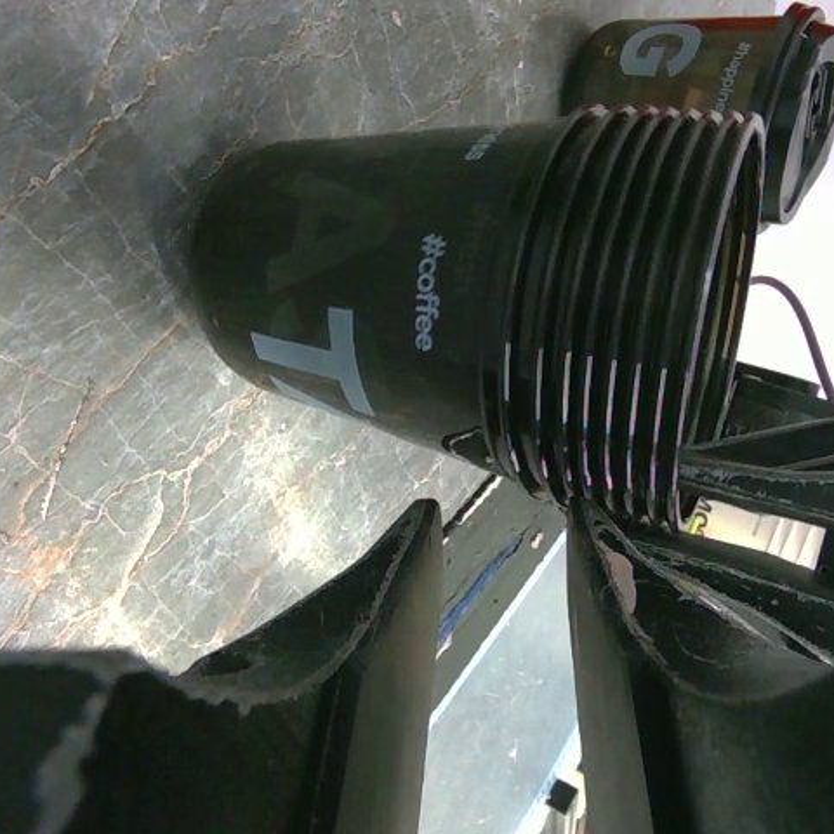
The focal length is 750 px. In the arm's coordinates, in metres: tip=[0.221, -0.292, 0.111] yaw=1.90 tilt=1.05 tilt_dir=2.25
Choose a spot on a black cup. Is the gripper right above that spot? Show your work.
Black cup: pixel (469, 282)
Spot straight below the gripper: (159, 379)
Offset right in the picture ≈ 0.012 m
Offset up in the picture ≈ 0.041 m
Picture right, in the arm's axes = (cos(yaw), sin(yaw)) = (cos(1.90), sin(1.90)) = (-0.323, 0.946)
Picture up, in the arm's axes = (-sin(yaw), cos(yaw)) = (-0.946, -0.323)
Move = offset right × picture right + offset up × picture up = 0.012 × (-0.323, 0.946) + 0.041 × (-0.946, -0.323) = (-0.043, -0.002) m
New position = tip + move = (0.221, -0.292) + (-0.043, -0.002) = (0.178, -0.294) m
Length of the move = √((-0.043)² + (-0.002)²) = 0.043 m
Lined up (within 0.02 m)? 0.043 ≥ 0.02, so no
